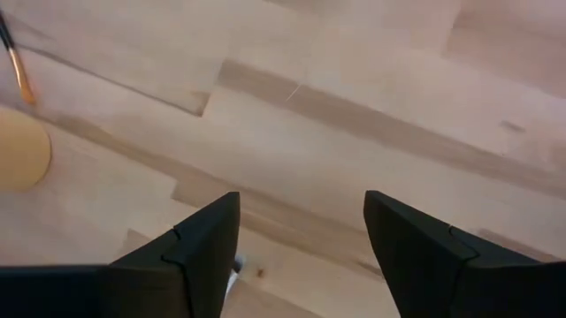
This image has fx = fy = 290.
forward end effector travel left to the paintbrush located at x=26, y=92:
4.6in.
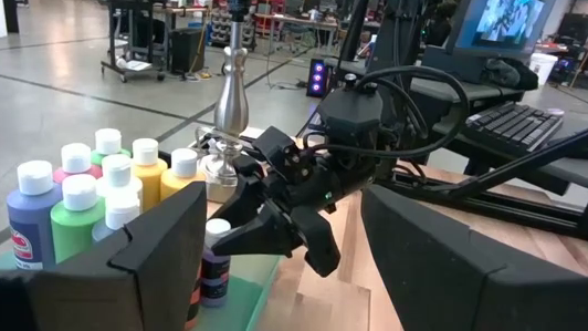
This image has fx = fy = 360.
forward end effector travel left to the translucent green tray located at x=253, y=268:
11.2in.
